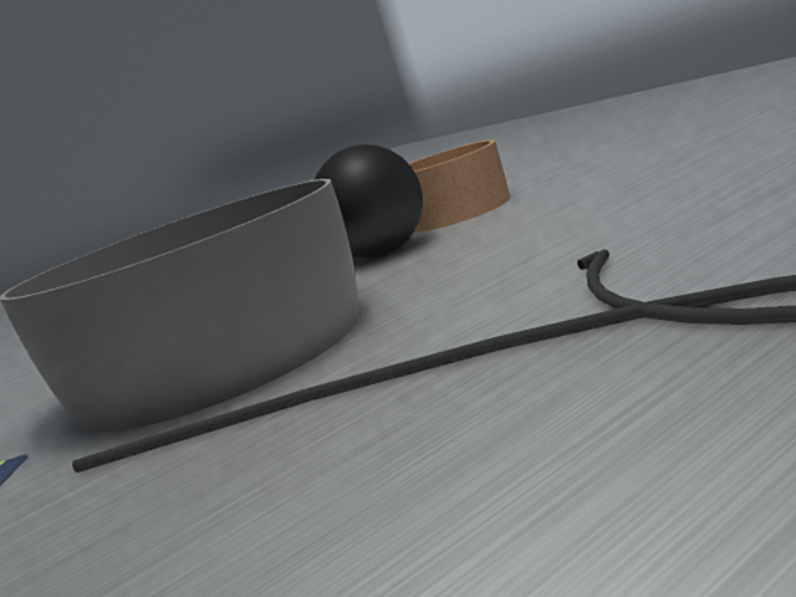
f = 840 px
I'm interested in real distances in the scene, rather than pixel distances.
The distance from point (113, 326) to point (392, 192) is 0.17 m.
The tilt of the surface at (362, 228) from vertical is 17°.
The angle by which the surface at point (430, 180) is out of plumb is 1°.
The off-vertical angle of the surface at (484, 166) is 1°.
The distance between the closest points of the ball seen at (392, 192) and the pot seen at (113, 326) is 0.03 m.
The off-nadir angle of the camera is 76°.
